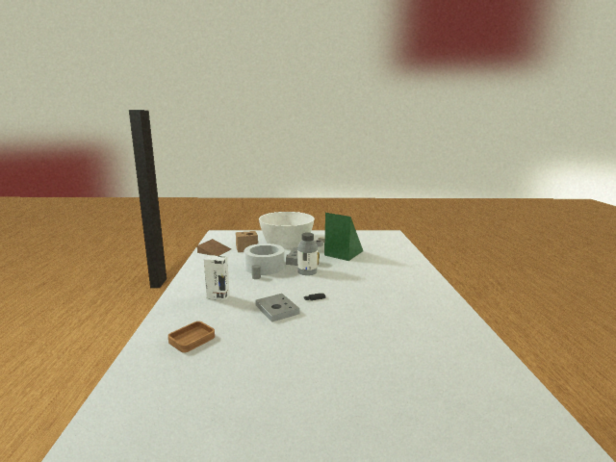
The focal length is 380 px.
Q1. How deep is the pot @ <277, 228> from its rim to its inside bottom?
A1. roughly 72 mm

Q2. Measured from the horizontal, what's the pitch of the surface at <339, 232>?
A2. roughly 90°

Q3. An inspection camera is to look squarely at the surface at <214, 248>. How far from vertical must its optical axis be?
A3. roughly 17°

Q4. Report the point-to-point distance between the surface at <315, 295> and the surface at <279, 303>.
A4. roughly 88 mm

